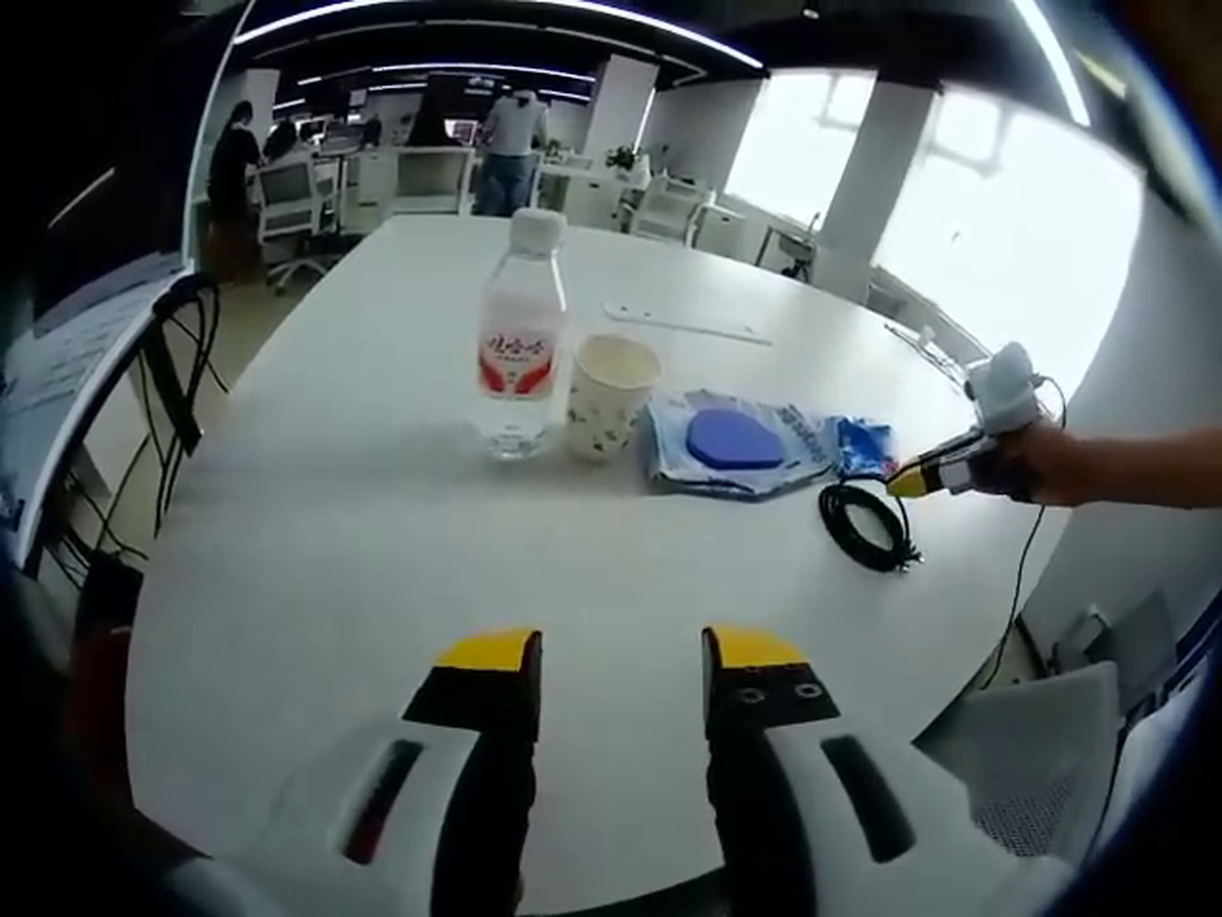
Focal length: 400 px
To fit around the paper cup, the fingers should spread 5.2cm.
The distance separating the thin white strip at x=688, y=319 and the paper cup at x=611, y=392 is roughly 39.0cm.
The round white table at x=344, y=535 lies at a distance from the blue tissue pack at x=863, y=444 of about 50.9cm.
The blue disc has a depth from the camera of 36.3cm.
